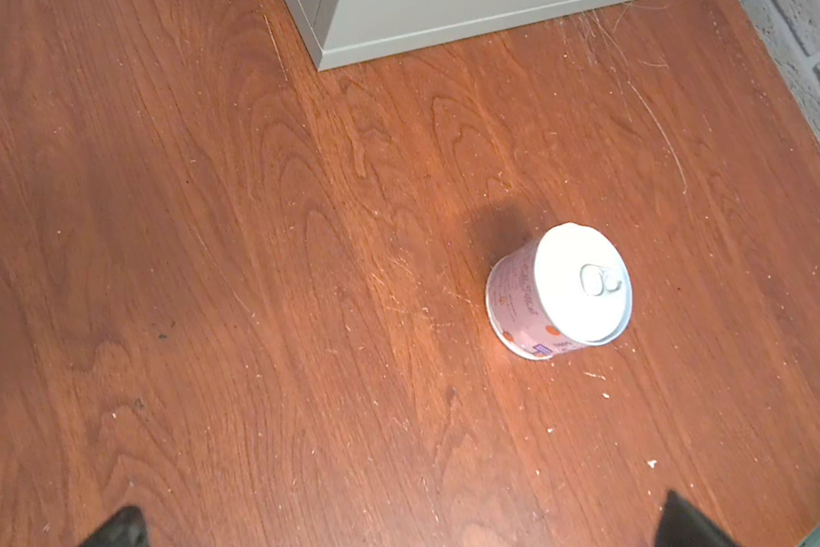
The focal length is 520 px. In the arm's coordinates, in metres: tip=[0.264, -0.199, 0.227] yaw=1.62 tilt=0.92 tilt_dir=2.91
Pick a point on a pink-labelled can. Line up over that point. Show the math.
Pink-labelled can: at (558, 288)
Spot straight below the gripper: (264, 491)
Offset right in the image ≈ 0.162 m
Offset up in the image ≈ 0.104 m
Image right, in the arm's axes = (cos(yaw), sin(yaw)) = (cos(1.62), sin(1.62)) = (-0.049, 0.999)
Image up, in the arm's axes = (-sin(yaw), cos(yaw)) = (-0.999, -0.049)
Move = offset right × image right + offset up × image up = 0.162 × (-0.049, 0.999) + 0.104 × (-0.999, -0.049) = (-0.112, 0.157) m
New position = tip + move = (0.264, -0.199) + (-0.112, 0.157) = (0.152, -0.042) m
Distance to move = √((-0.112)² + 0.157²) = 0.193 m
Already lined up (within 0.02 m)? 0.193 ≥ 0.02, so no
